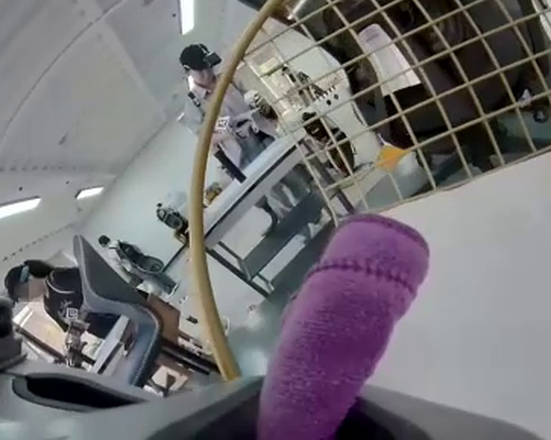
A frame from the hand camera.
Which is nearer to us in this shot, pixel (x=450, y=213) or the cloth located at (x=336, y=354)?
The closer one is the cloth located at (x=336, y=354).

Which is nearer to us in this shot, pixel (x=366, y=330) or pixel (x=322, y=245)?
The closer one is pixel (x=366, y=330).

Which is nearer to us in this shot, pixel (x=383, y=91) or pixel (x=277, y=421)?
The closer one is pixel (x=277, y=421).

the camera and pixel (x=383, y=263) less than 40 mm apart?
no

